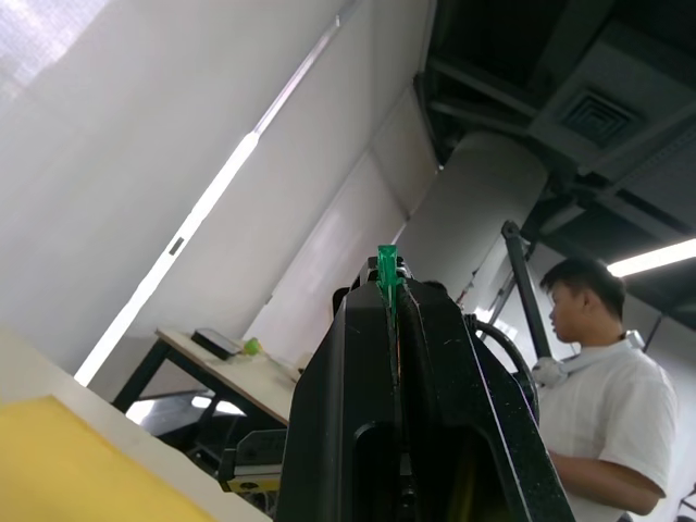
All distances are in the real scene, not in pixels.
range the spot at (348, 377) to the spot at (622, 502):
44.4 inches
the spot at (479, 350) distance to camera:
2.8 inches
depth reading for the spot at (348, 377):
2.5 inches
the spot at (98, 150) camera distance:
41.8 inches
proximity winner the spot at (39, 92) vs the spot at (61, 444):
The spot at (61, 444)
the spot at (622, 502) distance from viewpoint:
35.1 inches
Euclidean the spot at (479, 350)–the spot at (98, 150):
48.1 inches
